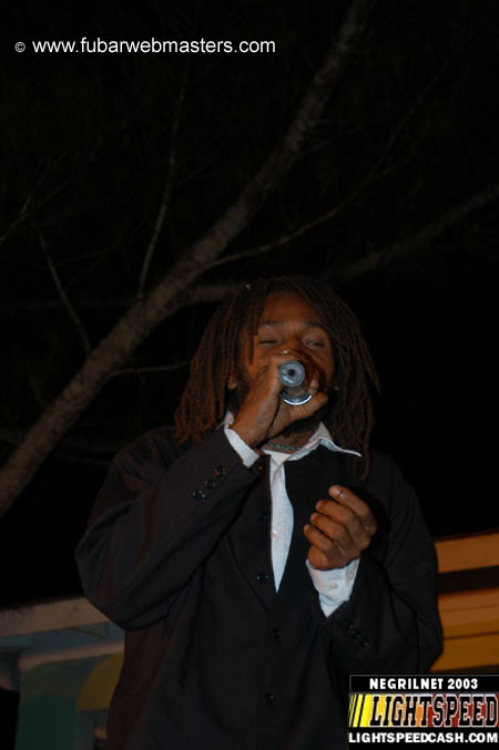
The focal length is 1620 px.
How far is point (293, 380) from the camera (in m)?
2.059
